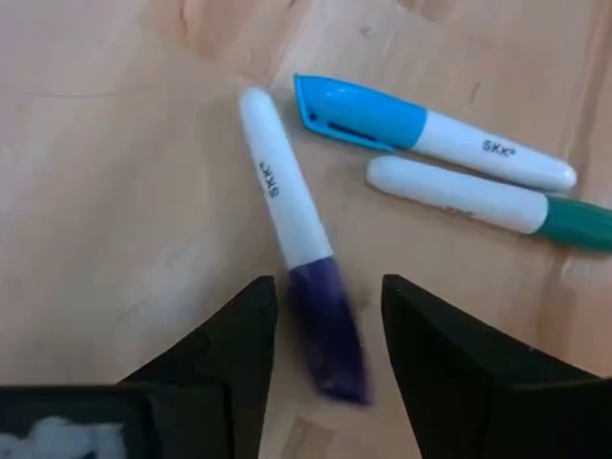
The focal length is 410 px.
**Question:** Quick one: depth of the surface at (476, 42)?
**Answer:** 138 millimeters

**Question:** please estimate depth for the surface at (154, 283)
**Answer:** 105 millimeters

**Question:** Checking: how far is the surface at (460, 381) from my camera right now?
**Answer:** 69 millimeters

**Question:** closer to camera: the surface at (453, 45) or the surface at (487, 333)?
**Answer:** The surface at (487, 333)

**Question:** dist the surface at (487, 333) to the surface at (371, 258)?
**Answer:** 45 millimeters

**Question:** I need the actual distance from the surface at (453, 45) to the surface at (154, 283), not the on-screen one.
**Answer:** 118 millimeters

